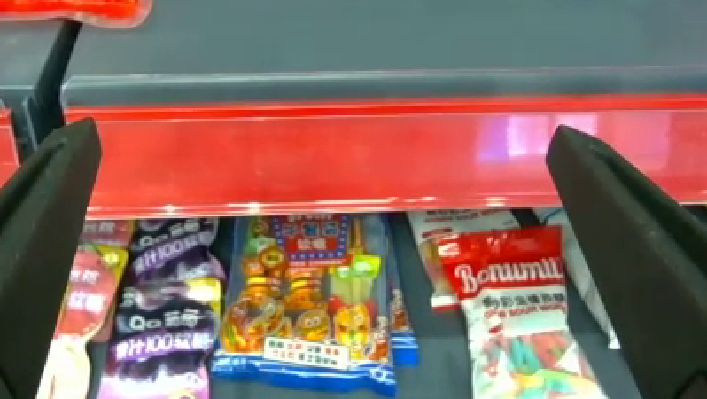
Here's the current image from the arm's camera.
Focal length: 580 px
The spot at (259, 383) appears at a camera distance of 44.6 centimeters.
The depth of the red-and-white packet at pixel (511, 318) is 48.8 centimeters.
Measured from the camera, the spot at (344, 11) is 20.0 centimeters away.
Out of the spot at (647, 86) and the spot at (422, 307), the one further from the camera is the spot at (422, 307).
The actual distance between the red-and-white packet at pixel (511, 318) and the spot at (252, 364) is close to 20.8 centimeters.
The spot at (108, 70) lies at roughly 17.3 centimeters from the camera.
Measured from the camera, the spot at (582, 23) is 20.3 centimeters away.
